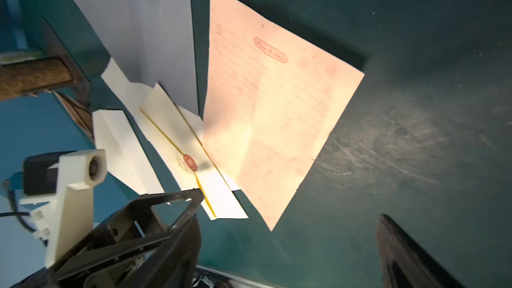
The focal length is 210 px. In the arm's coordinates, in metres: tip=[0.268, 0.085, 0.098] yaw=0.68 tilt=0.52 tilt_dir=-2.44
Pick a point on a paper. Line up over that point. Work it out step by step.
Paper: pixel (282, 88)
Going straight down, the gripper lands at: (342, 132)
Gap right in the picture: about -0.057 m
Gap up in the picture: about 0.025 m
Picture right, in the arm's axes = (cos(yaw), sin(yaw)) = (cos(0.68), sin(0.68)) = (0.778, 0.629)
Picture up, in the arm's axes = (-sin(yaw), cos(yaw)) = (-0.629, 0.778)
Move = gap right * picture right + gap up * picture up = -0.057 * (0.778, 0.629) + 0.025 * (-0.629, 0.778) = (-0.060, -0.016) m
Target = tip + move = (0.268, 0.085) + (-0.060, -0.016) = (0.208, 0.069) m
Distance to move = sqrt((-0.060)^2 + (-0.016)^2) = 0.062 m
Lined up already (within 0.02 m)? 0.062 >= 0.02, so no
